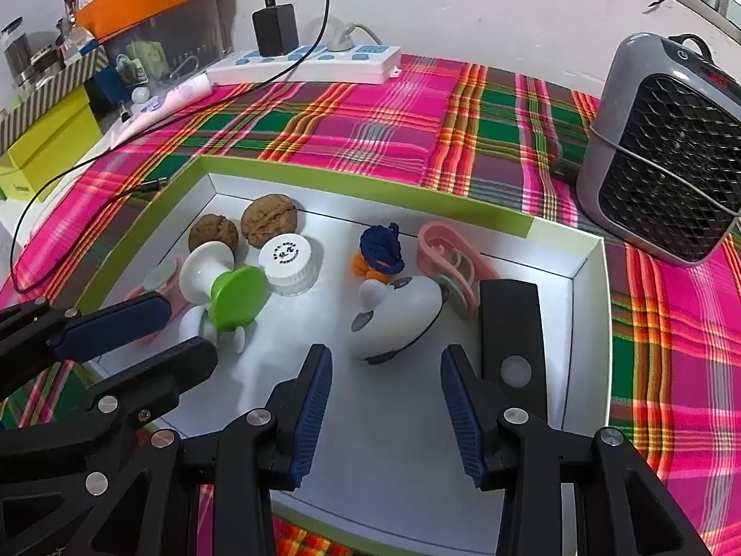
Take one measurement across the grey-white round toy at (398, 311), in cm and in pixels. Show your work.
Physical size ≈ 3.5 cm
Edge pixels: (386, 361), (407, 277)
Size in pixels = √((407 − 386)² + (361 − 277)²) = 87 px
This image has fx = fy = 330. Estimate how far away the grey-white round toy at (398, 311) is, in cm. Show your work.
Distance from the camera = focal length × physical size / size in pixels = 330 × 3.5 / 87 = 13.3 cm
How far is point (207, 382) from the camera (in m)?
0.13
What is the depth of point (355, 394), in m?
0.13
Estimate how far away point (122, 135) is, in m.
0.28
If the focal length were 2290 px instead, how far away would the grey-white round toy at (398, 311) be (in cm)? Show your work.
Distance from the camera = focal length × physical size / size in pixels = 2290 × 3.5 / 87 = 92.1 cm
